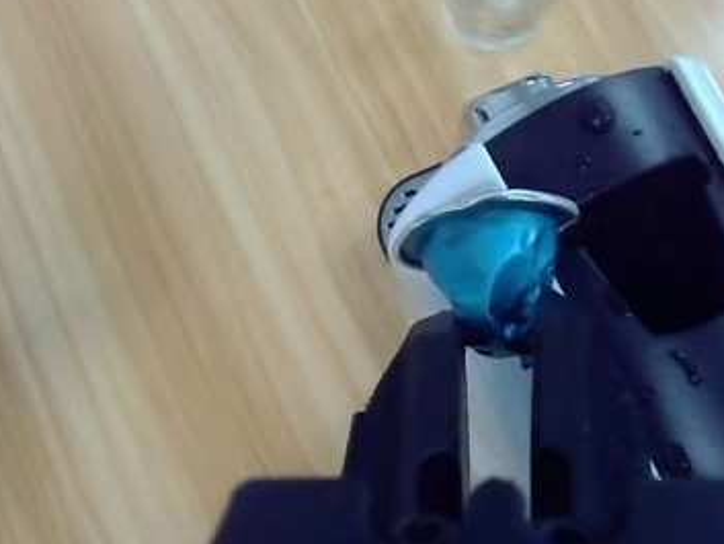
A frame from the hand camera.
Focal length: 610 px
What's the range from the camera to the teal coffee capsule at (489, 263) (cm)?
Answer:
10.9 centimeters.
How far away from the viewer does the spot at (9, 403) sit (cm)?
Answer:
35.4 centimeters.
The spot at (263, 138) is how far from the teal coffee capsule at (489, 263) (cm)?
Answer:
29.1 centimeters.
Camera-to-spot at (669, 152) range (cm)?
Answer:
13.1 centimeters.
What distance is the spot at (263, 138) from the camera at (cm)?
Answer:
38.0 centimeters.
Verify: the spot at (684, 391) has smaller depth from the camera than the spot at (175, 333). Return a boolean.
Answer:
True
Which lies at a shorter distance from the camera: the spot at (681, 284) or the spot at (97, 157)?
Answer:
The spot at (681, 284).
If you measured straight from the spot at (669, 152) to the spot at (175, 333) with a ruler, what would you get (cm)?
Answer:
28.6 centimeters.
